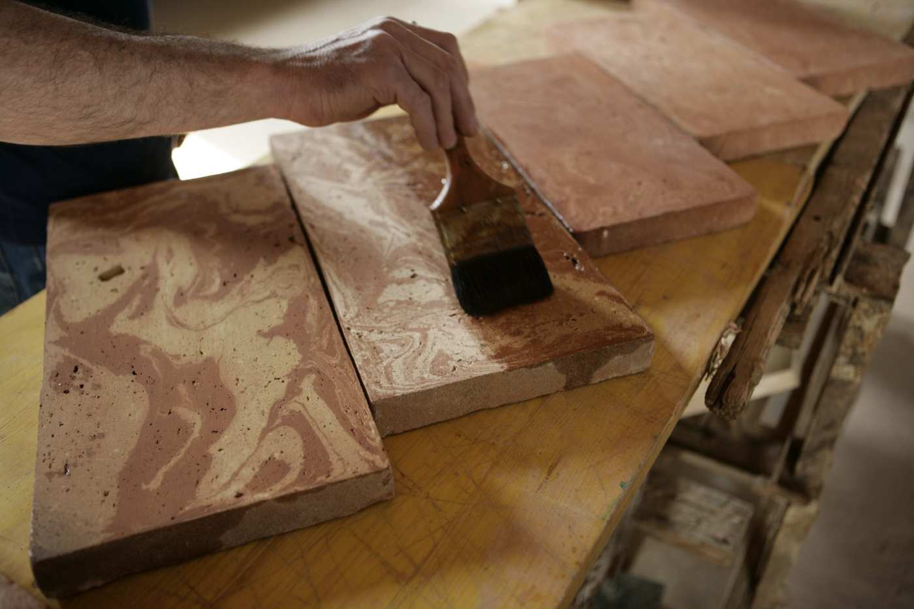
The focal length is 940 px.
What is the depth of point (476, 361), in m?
0.660
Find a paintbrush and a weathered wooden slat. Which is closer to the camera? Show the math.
Paintbrush: pixel (486, 239), depth ≈ 72.1 cm
Weathered wooden slat: pixel (807, 250), depth ≈ 87.1 cm
Comparison: 72.1 < 87.1
Closer to the camera: paintbrush
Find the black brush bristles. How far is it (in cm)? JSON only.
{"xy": [501, 280], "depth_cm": 69.8}
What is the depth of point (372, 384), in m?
0.643
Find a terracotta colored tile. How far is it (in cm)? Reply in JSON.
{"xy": [189, 383], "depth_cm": 64.4}
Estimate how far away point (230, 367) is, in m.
0.654
